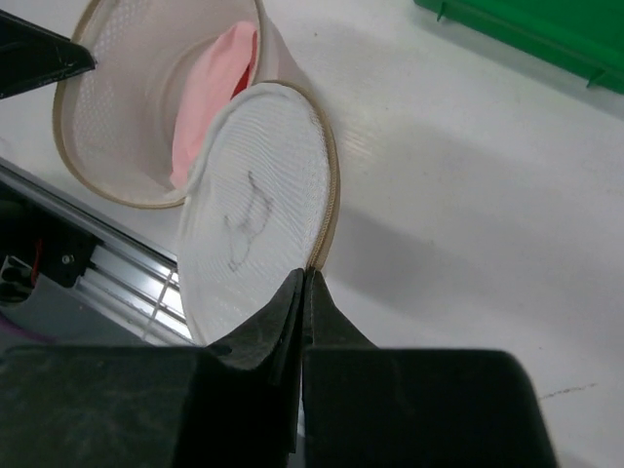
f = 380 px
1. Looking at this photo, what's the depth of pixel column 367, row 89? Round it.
roughly 0.39 meters
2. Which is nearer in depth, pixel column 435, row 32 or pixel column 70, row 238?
pixel column 435, row 32
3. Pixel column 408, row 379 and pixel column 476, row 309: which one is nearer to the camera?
pixel column 408, row 379
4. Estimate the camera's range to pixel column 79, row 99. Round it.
roughly 0.27 meters
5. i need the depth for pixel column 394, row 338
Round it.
roughly 0.38 meters
